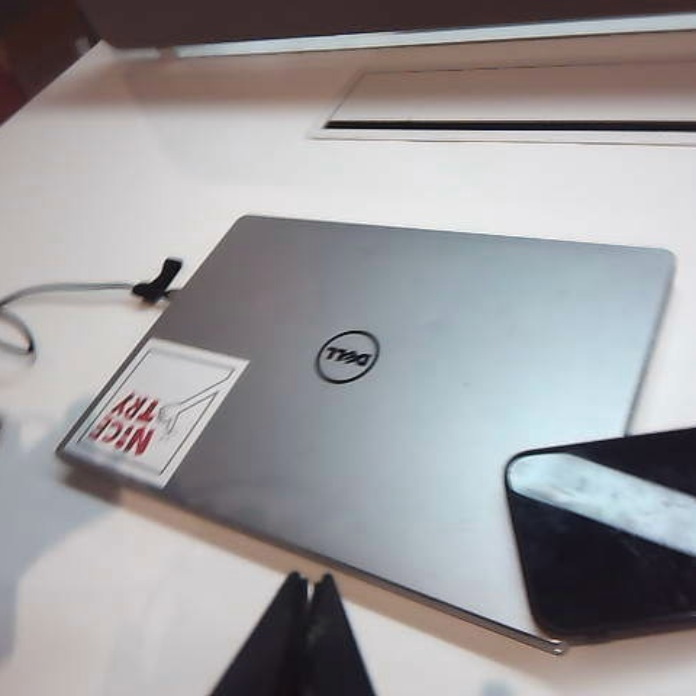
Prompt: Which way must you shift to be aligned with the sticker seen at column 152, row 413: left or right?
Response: left

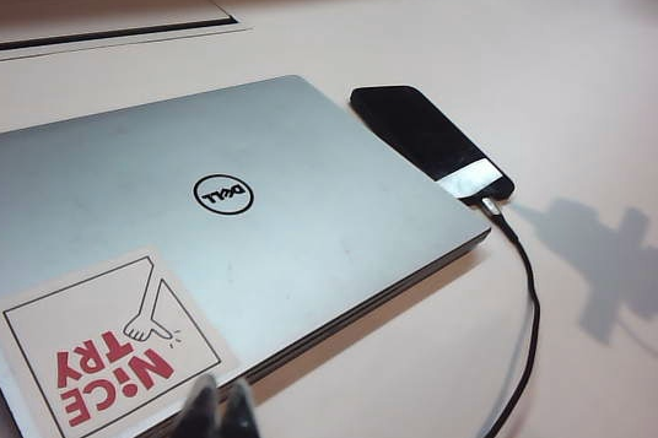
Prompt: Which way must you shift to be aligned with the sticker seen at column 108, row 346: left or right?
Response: left

